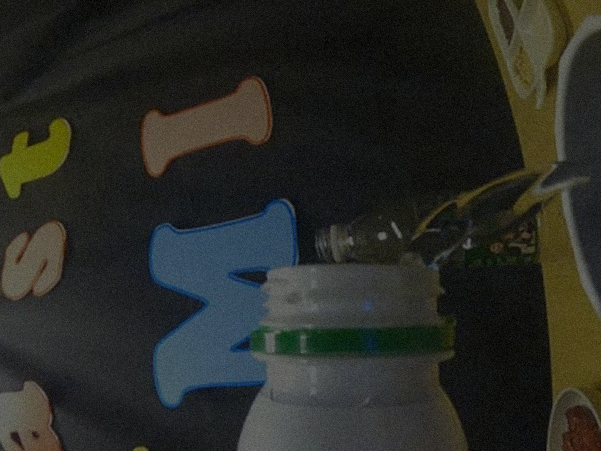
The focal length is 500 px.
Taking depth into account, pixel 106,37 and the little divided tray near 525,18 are 91.3 centimetres apart.
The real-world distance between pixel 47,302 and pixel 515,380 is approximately 93.8 centimetres.
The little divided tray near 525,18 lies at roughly 36.6 centimetres from the camera.
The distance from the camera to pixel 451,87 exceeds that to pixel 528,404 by 18.9 centimetres.
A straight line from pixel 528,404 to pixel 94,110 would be 111.2 centimetres long.
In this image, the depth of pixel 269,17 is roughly 95.0 centimetres.
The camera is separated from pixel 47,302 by 98.7 centimetres.
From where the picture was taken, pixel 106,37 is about 98.4 centimetres away.
